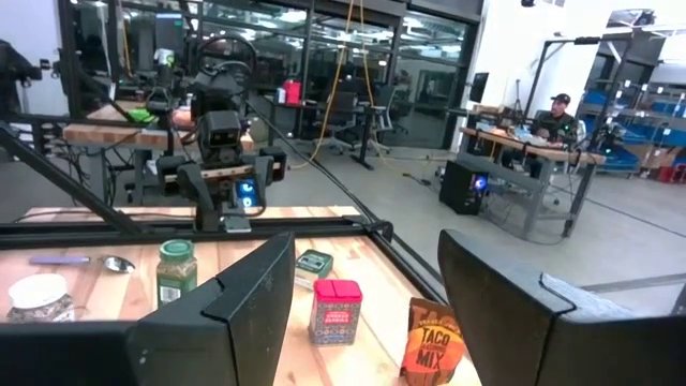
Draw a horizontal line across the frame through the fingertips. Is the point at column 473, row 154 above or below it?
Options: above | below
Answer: above
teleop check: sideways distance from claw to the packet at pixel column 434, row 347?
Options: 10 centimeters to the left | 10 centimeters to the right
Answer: 10 centimeters to the right
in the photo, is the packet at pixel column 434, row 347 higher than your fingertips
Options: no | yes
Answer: no
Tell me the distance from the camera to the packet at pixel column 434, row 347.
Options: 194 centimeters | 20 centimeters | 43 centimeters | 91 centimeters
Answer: 43 centimeters
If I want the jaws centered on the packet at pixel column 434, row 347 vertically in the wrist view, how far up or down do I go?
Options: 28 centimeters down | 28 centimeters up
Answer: 28 centimeters down
